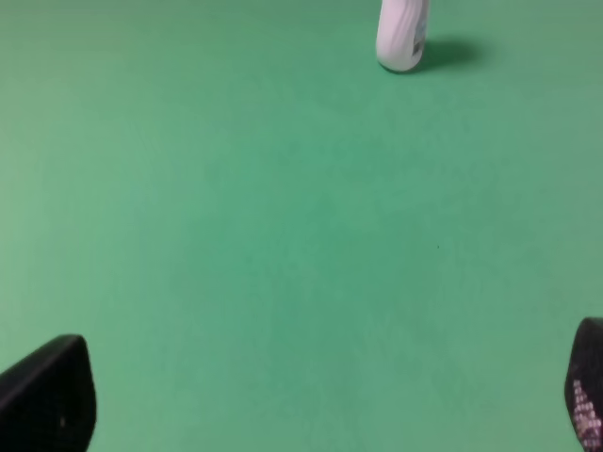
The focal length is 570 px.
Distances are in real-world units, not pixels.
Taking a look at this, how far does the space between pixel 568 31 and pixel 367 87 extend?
7.74 inches

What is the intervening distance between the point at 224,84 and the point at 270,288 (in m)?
0.20

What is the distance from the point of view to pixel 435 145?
45.7 centimetres

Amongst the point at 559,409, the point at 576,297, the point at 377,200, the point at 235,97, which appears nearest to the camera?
the point at 559,409

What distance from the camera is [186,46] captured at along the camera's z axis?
0.53 meters

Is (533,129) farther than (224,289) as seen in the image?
Yes

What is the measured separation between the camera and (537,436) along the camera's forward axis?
0.34 metres

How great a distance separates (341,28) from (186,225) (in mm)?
246

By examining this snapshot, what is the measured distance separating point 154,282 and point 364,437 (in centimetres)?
17.1

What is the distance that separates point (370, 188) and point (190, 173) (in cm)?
14.0

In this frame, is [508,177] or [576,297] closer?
[576,297]

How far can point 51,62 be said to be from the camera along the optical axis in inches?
20.32

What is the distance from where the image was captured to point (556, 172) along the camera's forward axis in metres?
0.44

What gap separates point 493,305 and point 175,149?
0.873 feet

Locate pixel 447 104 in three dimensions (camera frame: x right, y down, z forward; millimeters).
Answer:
(122, -99, 480)

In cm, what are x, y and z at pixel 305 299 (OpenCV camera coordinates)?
(0.4, 5.2, 38.6)

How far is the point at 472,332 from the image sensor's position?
37.2 centimetres

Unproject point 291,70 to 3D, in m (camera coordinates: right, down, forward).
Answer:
(-0.008, -0.135, 0.506)

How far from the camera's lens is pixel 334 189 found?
436mm

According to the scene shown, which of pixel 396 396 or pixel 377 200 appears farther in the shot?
pixel 377 200

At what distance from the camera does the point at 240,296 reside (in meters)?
0.39

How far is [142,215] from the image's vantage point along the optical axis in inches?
16.79

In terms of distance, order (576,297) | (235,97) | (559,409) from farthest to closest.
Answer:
(235,97), (576,297), (559,409)
